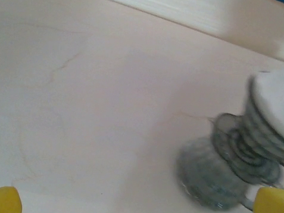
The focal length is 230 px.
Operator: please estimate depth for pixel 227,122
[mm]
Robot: 287 mm.
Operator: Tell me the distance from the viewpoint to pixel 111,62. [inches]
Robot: 17 in.
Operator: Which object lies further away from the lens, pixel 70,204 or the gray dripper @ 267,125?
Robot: Pixel 70,204.
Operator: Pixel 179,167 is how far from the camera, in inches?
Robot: 13 in.
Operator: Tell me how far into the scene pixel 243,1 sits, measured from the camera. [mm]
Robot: 568 mm.
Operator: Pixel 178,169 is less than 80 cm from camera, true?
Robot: Yes.
